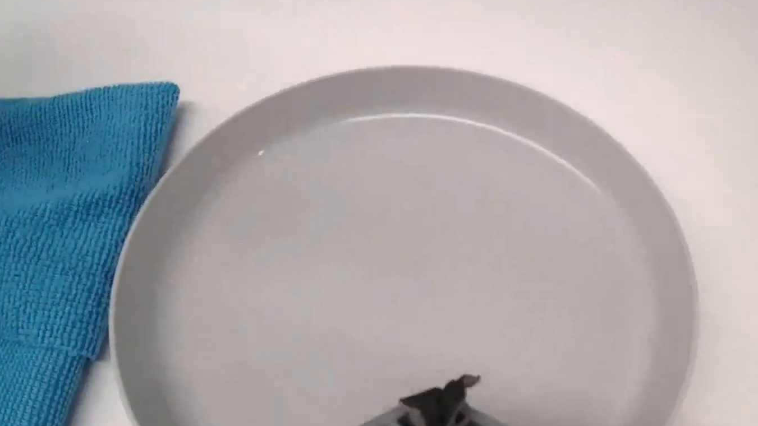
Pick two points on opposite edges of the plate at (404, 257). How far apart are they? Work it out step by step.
Actual size ≈ 18.8 cm
Opposite edges: (115, 292), (694, 277)
Apparent size = √((694 - 115)² + (292 - 277)²) = 579 px
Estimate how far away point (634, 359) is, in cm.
17.8
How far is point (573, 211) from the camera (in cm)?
21.1
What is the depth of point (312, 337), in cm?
18.0
